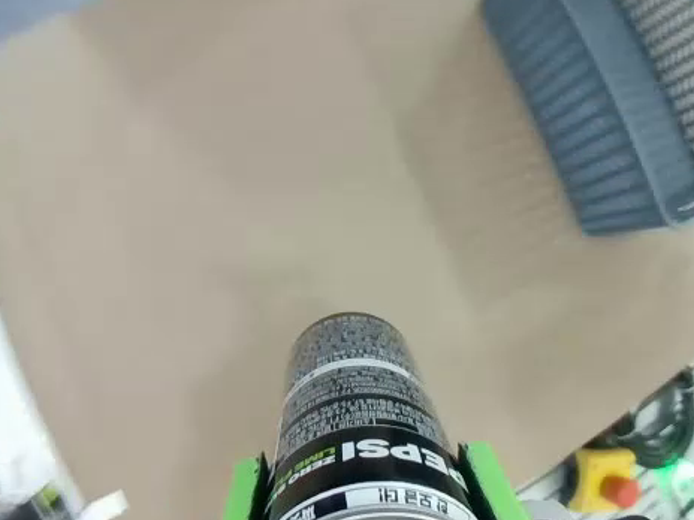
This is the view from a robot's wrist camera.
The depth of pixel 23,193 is 41.0 centimeters.
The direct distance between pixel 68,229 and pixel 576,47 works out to 45.6 centimeters.
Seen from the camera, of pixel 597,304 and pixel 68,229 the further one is pixel 597,304.
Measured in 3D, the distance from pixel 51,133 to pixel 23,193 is 5.8 centimeters.
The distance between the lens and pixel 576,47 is 41.5 centimeters.
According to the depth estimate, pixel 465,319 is 47.2 centimeters from the camera.
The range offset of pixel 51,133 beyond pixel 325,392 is 27.1 centimeters.
